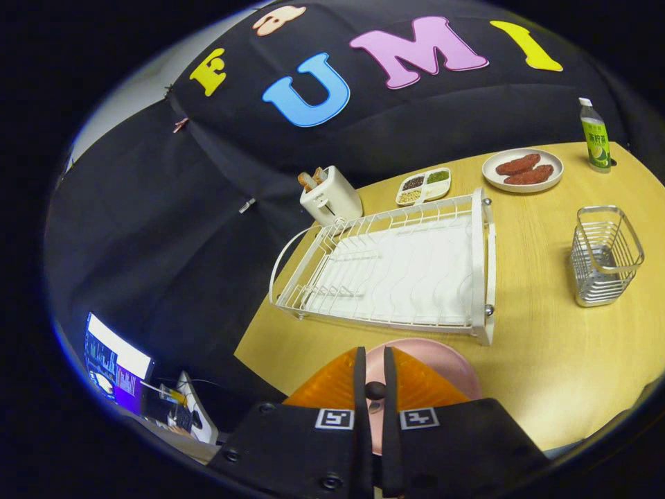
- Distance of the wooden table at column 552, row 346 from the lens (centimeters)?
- about 13.7 cm
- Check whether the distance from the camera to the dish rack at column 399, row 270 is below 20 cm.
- no
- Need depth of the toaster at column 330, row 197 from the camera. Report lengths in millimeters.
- about 586 mm
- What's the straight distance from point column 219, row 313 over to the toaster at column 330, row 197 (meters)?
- about 0.736 m
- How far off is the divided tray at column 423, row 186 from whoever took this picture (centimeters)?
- about 54.8 cm
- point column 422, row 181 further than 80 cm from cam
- no
